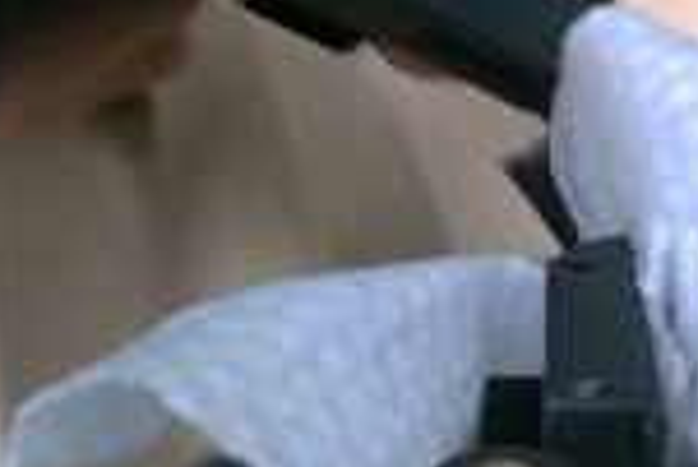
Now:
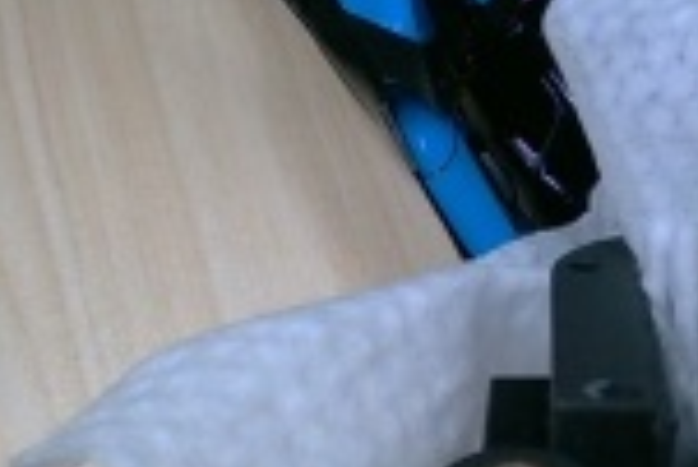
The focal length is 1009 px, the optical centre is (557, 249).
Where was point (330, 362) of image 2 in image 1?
moved
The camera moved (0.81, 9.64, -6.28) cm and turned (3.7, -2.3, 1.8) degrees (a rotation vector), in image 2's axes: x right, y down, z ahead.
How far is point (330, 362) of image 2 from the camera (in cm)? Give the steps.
Match in image 1: it moved, so can't triangulate
Estimated depth ≈ 8.9 cm
